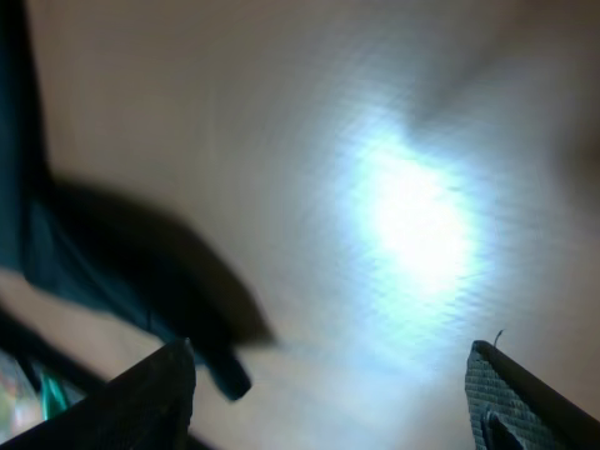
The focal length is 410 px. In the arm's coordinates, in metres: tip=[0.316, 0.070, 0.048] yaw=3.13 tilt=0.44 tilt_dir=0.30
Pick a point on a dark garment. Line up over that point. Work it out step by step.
Dark garment: pixel (14, 225)
Where the gripper would land: (404, 237)
Gap right in the image ~ -0.256 m
Gap up in the image ~ -0.062 m (as if seen from straight overhead; perspective puts the point's pixel above the landing spot)
Image right, in the arm's axes = (cos(yaw), sin(yaw)) = (cos(3.13), sin(3.13)) = (-1.000, 0.012)
Image up, in the arm's axes = (-sin(yaw), cos(yaw)) = (-0.012, -1.000)
Move = gap right * image right + gap up * image up = -0.256 * (-1.000, 0.012) + (-0.062) * (-0.012, -1.000) = (0.257, 0.059) m
Target = tip + move = (0.316, 0.070) + (0.257, 0.059) = (0.573, 0.129) m
Distance to move = sqrt(0.257**2 + 0.059**2) = 0.264 m
Lined up to begin with (within 0.02 m)? 0.264 >= 0.02, so no
